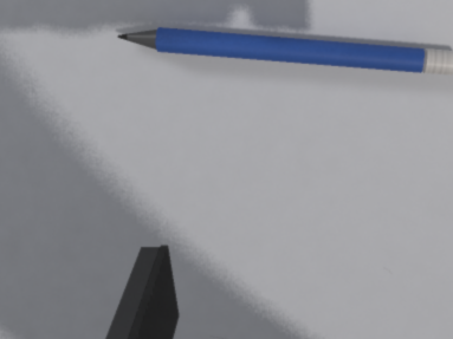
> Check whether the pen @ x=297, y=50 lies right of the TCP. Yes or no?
No
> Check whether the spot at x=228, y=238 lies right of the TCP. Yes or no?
No
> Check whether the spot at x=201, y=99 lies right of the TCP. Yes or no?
No
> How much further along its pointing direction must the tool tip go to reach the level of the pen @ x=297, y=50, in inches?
4.3 inches
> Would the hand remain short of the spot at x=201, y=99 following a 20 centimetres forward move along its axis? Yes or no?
No
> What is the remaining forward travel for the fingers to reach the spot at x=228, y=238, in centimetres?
11.8 centimetres
